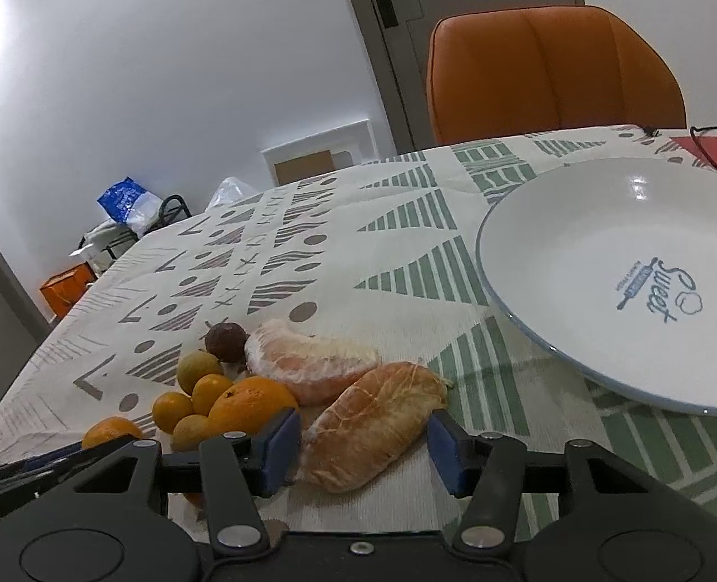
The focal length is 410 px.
In this picture, how far from the camera is point column 677, row 95?
[A] 0.49 metres
[B] 0.33 metres

A

I'd like the distance from the camera to point column 324, row 66.
[A] 1.43 metres
[B] 0.96 metres

A

How far is point column 232, row 119 beyond point column 574, row 236 as seen from the camera?
[A] 0.33 metres
[B] 0.66 metres
[C] 1.36 metres

C

Checking: how far is point column 18, row 207 from my camera right now?
[A] 1.82 metres
[B] 0.84 metres

A

Work out how far point column 157, row 82 is from the camera's viewpoint.
[A] 1.47 metres
[B] 0.86 metres

A

How far does point column 123, row 186 lie from the point of view of this shot?
[A] 2.40 metres
[B] 1.67 metres

B

Now find how far point column 232, row 119 is from point column 157, row 82.
[A] 0.98 metres
[B] 0.40 metres
[C] 0.63 metres

B

